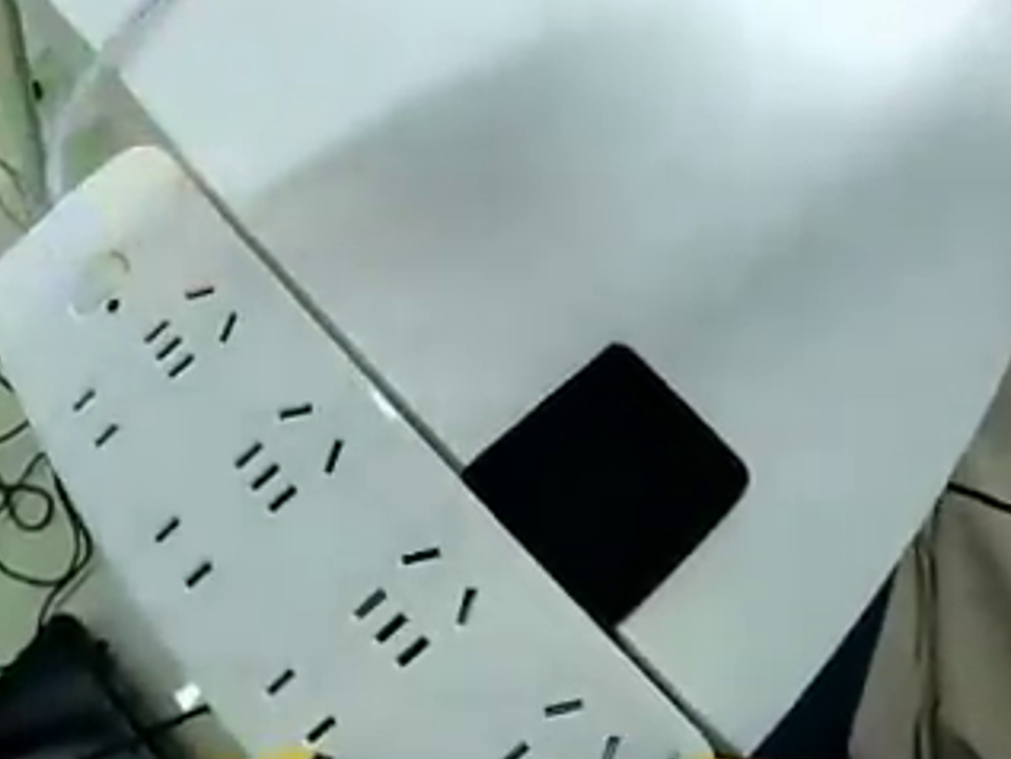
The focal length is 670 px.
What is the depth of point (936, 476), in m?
0.165
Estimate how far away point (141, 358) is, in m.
0.146
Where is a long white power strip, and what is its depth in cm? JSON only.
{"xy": [310, 537], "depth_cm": 13.5}
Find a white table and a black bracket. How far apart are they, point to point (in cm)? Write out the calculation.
White table: pixel (696, 103), depth ≈ 20.4 cm
Black bracket: pixel (604, 476), depth ≈ 15.6 cm
Difference across the image ≈ 13.7 cm
Depth difference = 20.4 - 15.6 = 4.8 cm
Straight-line distance = √(difference across the image² + depth difference²) = √(13.7² + 4.8²) = 14.5 cm
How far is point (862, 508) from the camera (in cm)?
16.0
